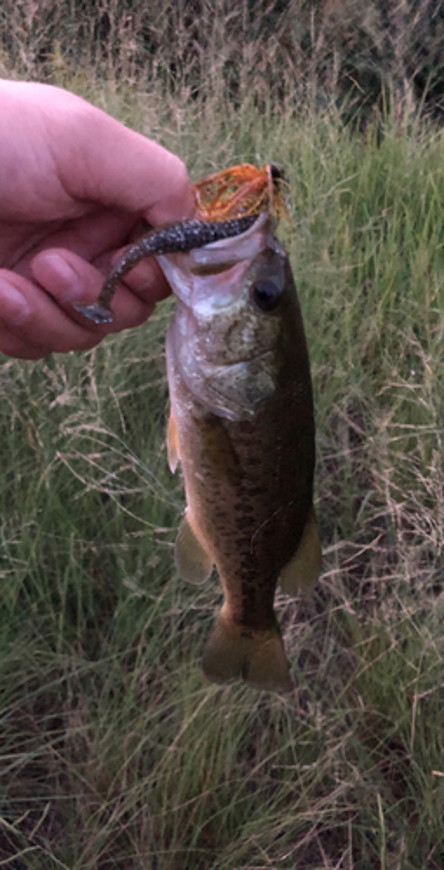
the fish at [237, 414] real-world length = 0.190m
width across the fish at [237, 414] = 0.052m
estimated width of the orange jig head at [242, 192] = 0.019m
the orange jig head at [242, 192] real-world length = 0.034m
